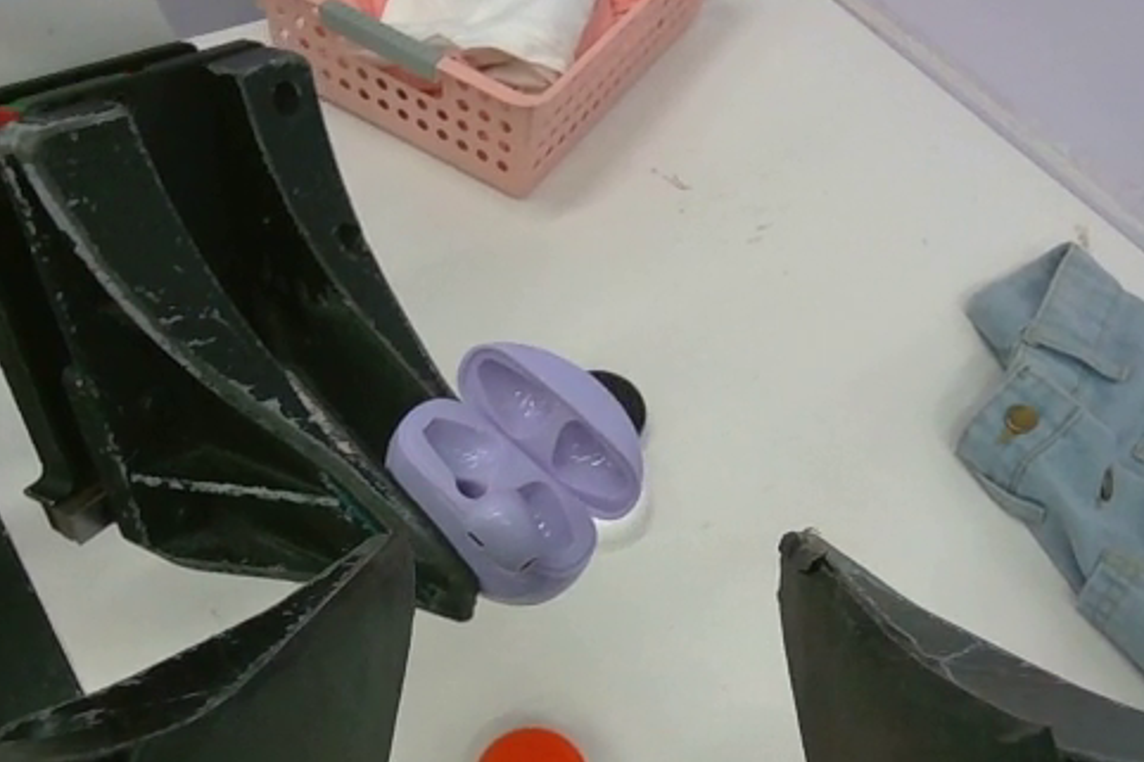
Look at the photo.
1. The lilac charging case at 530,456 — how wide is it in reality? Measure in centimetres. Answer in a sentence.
For the lilac charging case at 530,456, the width is 4 cm.
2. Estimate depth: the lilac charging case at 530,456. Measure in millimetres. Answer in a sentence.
The estimated depth of the lilac charging case at 530,456 from the camera is 194 mm.
